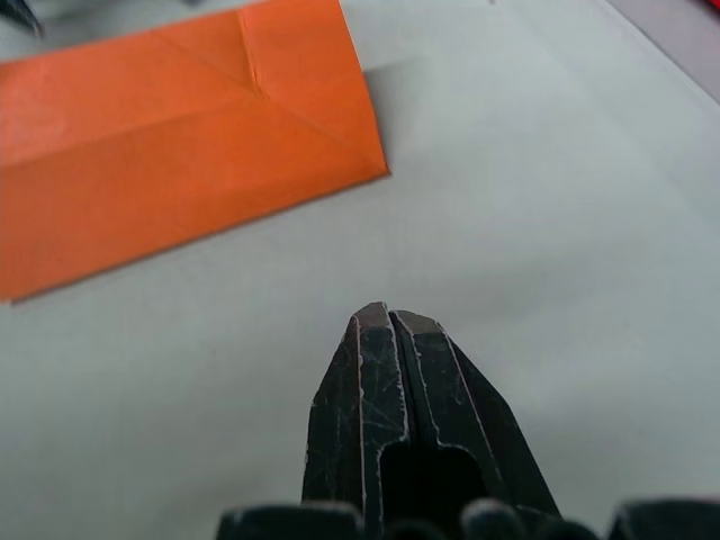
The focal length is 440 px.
Operator: How far is the point at x=174, y=124 from the point at x=351, y=178? (in centimetres) Return JSON.
Robot: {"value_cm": 6.5}
Operator: Which is nearest the camera out of the point at x=164, y=105 and the point at x=461, y=119? Return JSON.
Robot: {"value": "point at x=164, y=105"}
Operator: What is the depth value of the point at x=351, y=178? (in centimetres) Return JSON.
Robot: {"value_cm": 16.8}
Operator: distance the point at x=461, y=119 and the point at x=164, y=105
(in centimetres) Return JSON.
Robot: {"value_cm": 11.7}
